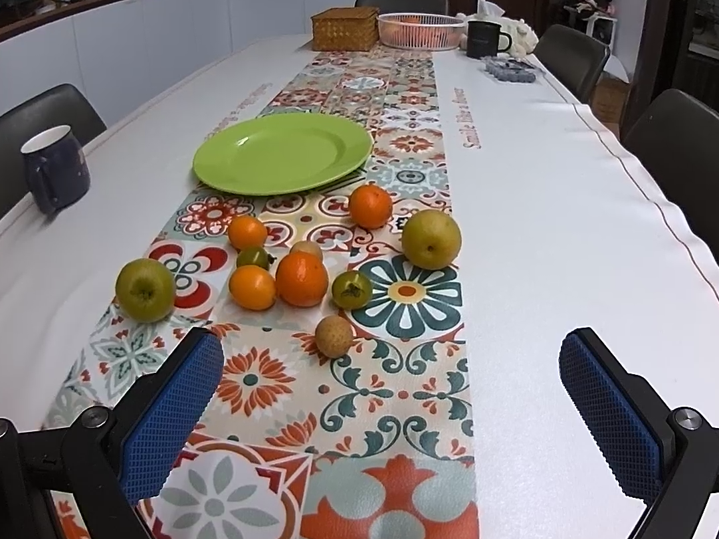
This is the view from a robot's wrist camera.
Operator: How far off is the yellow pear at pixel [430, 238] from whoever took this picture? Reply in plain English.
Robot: From the viewpoint of this photo, the yellow pear at pixel [430, 238] is 12.2 in away.
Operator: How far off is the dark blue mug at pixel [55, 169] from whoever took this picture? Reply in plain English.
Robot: From the viewpoint of this photo, the dark blue mug at pixel [55, 169] is 14.4 in away.
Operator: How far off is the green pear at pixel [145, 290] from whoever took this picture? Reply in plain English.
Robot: From the viewpoint of this photo, the green pear at pixel [145, 290] is 9.9 in away.
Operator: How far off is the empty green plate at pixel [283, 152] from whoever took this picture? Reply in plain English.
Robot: From the viewpoint of this photo, the empty green plate at pixel [283, 152] is 19.7 in away.
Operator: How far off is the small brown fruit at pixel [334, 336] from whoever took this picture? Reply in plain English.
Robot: From the viewpoint of this photo, the small brown fruit at pixel [334, 336] is 9.8 in away.
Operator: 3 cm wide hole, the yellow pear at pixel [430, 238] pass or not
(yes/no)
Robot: No
